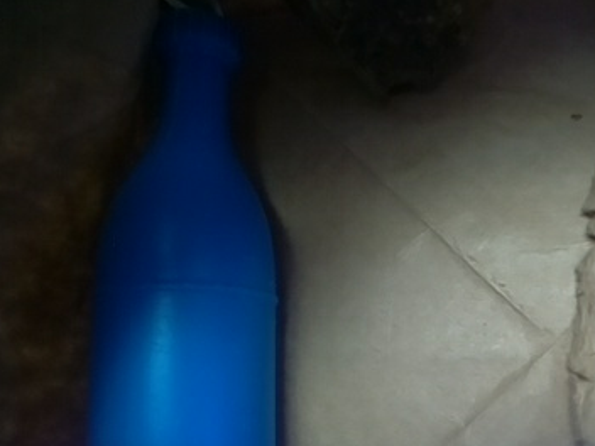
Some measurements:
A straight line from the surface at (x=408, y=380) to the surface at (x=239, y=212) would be 47 millimetres long.
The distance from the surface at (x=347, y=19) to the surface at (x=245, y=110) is 33 millimetres.
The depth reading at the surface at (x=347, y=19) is 122 millimetres.
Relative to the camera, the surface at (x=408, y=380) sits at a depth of 106 millimetres.
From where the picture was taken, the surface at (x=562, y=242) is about 106 millimetres away.
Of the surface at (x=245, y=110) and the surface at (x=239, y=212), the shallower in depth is the surface at (x=239, y=212).
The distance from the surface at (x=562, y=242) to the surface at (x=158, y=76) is 95 millimetres.
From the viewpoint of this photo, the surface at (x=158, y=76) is 133 millimetres away.
